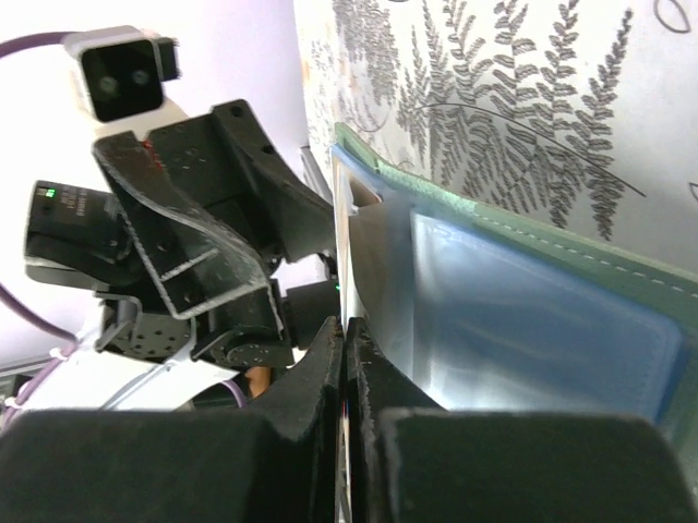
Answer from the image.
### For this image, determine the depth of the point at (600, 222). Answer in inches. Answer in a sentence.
The picture puts the point at (600, 222) at a depth of 4.5 inches.

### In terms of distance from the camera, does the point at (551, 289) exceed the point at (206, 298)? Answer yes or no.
No.

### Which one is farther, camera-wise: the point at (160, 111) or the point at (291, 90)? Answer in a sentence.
Seen from the camera, of the point at (160, 111) and the point at (291, 90) the further one is the point at (291, 90).

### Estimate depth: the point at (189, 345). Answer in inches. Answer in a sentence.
The range from the camera to the point at (189, 345) is 16.3 inches.

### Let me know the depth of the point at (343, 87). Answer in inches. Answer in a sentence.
In camera coordinates, the point at (343, 87) has a depth of 13.9 inches.

